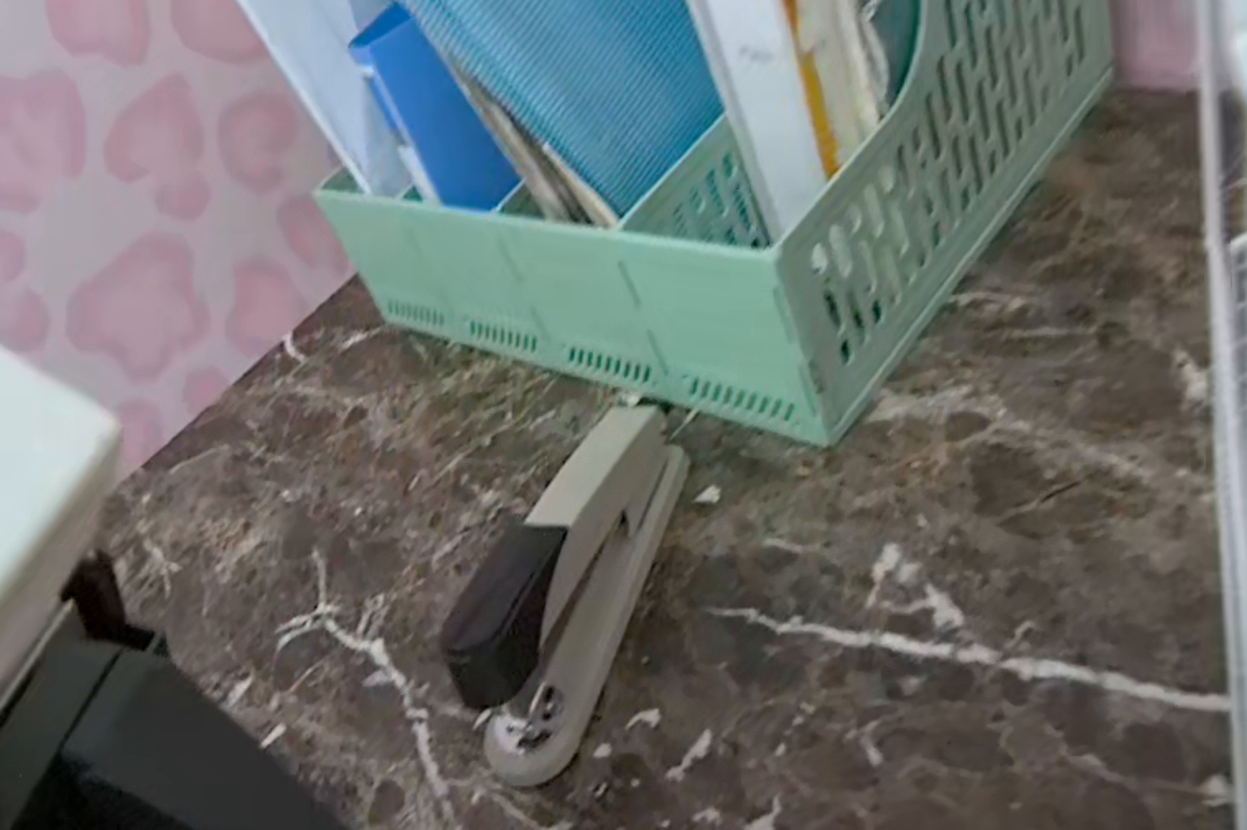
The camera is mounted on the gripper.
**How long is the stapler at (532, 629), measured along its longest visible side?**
14.2 centimeters

